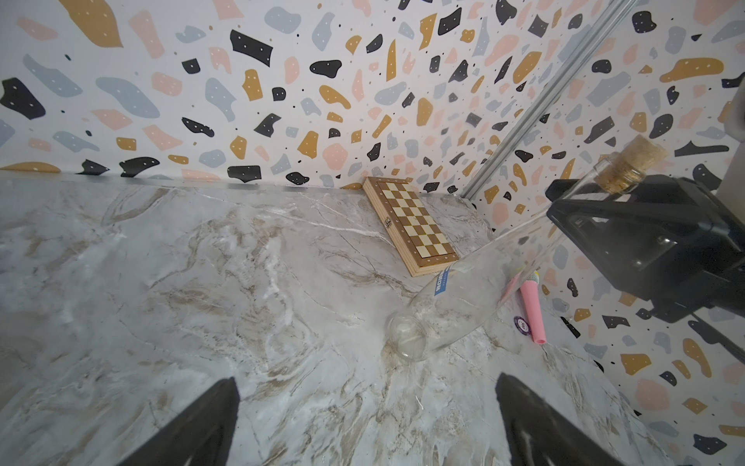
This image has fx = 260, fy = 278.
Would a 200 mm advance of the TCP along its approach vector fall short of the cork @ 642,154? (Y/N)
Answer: N.
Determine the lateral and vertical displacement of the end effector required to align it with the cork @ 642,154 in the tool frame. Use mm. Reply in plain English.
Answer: Jog 189 mm right and 58 mm up.
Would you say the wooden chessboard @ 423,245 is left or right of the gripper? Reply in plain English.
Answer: The answer is right.
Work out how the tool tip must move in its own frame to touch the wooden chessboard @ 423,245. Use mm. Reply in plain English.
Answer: Shift 112 mm right, 155 mm down and 405 mm forward.
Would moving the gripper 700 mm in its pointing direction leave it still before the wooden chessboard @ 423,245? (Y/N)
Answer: N.
